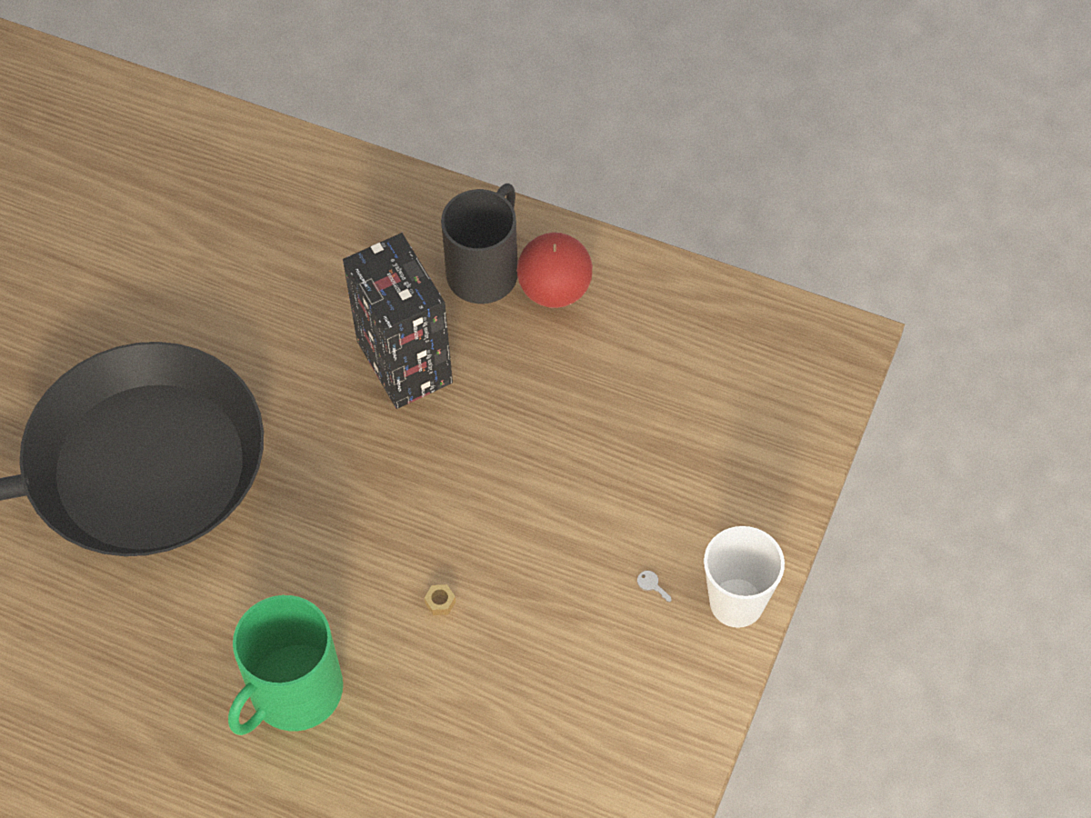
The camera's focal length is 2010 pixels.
- Pixel column 174, row 506 — depth?
- 1.99 m
- The pan at column 140, row 449 — depth?
- 2.03 m
- The cup at column 742, row 573 — depth?
- 1.94 m
- The key at column 651, row 583 — depth?
- 1.95 m
- The box at column 399, row 320 — depth?
- 1.92 m
- Pixel column 279, row 178 — depth?
- 2.19 m
- How far off is pixel column 1071, row 684 from whoever took this picture?
- 2.74 m
